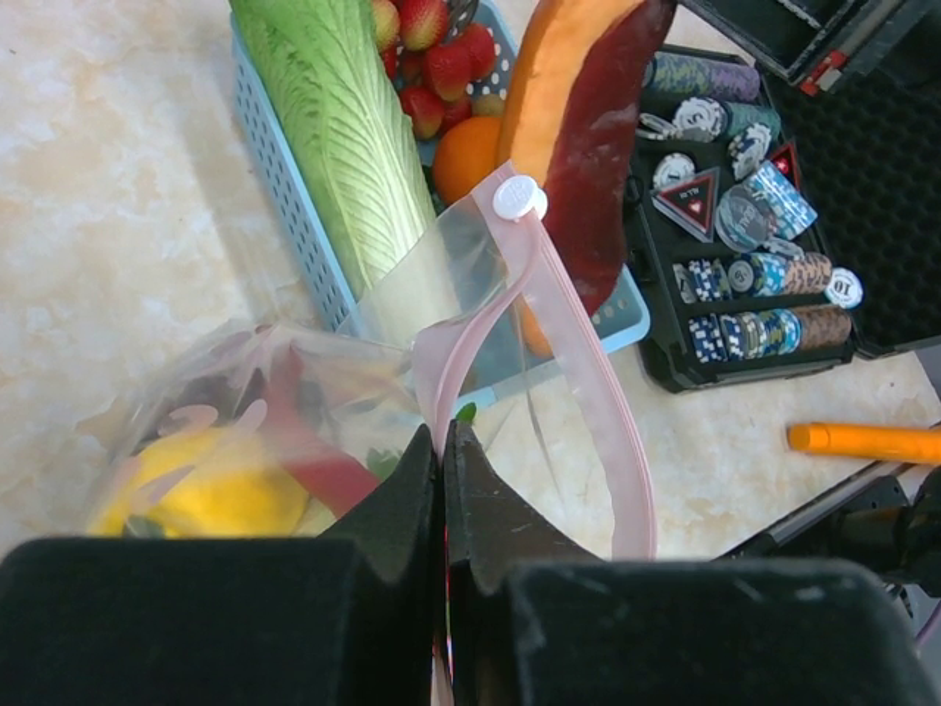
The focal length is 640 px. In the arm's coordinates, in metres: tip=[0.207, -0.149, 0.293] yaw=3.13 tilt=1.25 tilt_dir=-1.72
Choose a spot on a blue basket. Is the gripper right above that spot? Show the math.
Blue basket: pixel (624, 319)
Spot straight below the gripper: (277, 532)
Gap right in the picture ≈ 0.223 m
Gap up in the picture ≈ 0.150 m
Picture right, in the arm's axes = (cos(yaw), sin(yaw)) = (cos(3.13), sin(3.13)) = (-1.000, 0.012)
Picture up, in the arm's axes = (-sin(yaw), cos(yaw)) = (-0.012, -1.000)
Move = gap right × picture right + gap up × picture up = 0.223 × (-1.000, 0.012) + 0.150 × (-0.012, -1.000) = (-0.225, -0.147) m
Target = tip + move = (0.207, -0.149) + (-0.225, -0.147) = (-0.018, -0.296) m
Length of the move = √((-0.225)² + (-0.147)²) = 0.269 m
Lined up (within 0.02 m)? 0.269 ≥ 0.02, so no
